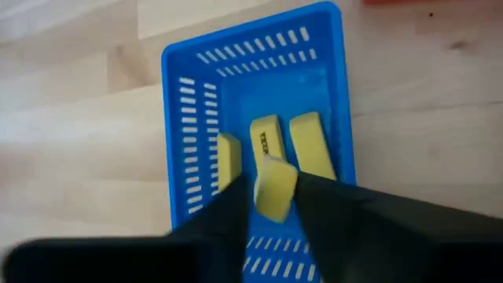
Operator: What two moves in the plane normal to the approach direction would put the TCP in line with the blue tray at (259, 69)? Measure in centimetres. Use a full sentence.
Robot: The lateral and vertical move bringing the gripper in line with the blue tray is 0.4 centimeters to the left and 3.8 centimeters up.
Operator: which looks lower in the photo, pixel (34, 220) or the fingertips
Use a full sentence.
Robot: Pixel (34, 220) is lower in the photo.
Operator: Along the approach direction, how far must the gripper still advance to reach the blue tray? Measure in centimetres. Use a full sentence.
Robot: The blue tray lies ahead of the gripper tips, along the gripper axis, by 10.1 centimeters.
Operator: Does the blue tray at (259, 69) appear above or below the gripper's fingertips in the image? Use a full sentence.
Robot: The blue tray at (259, 69) appears above the gripper's fingertips in the image.
